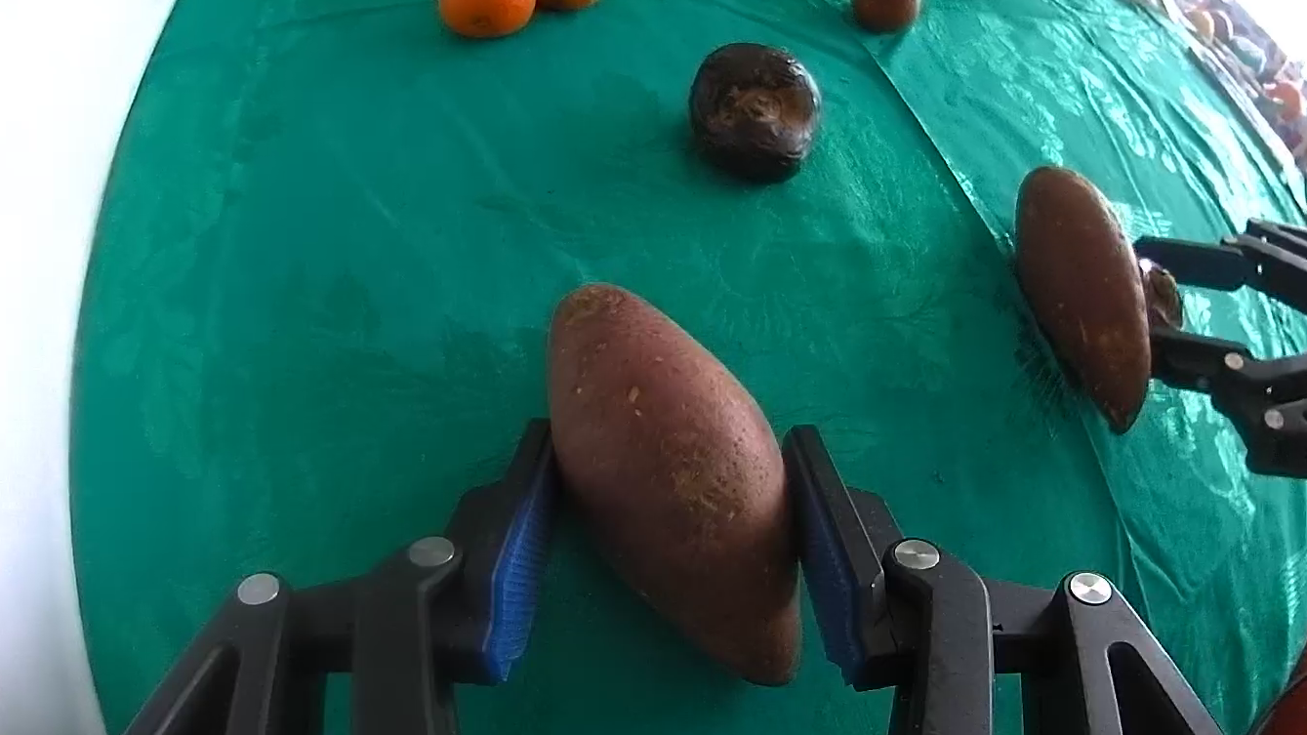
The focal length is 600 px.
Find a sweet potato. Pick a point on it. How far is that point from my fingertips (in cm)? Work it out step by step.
Where the fingertips would meet: pixel (668, 439), depth ≈ 13.1 cm
Sweet potato: pixel (673, 476), depth ≈ 9.3 cm
Forward = object depth - fingertip depth = 9.3 - 13.1 = -3.8 cm
Right of the fingertips ≈ 0.1 cm
Down from the fingertips ≈ -0.4 cm
Total distance = sqrt(forward^2 + right^2 + down^2) = sqrt((-3.8)^2 + 0.1^2 + (-0.4)^2) = 3.8 cm
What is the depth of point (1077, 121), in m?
0.252
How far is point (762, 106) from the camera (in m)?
0.166
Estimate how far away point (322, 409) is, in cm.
12.0
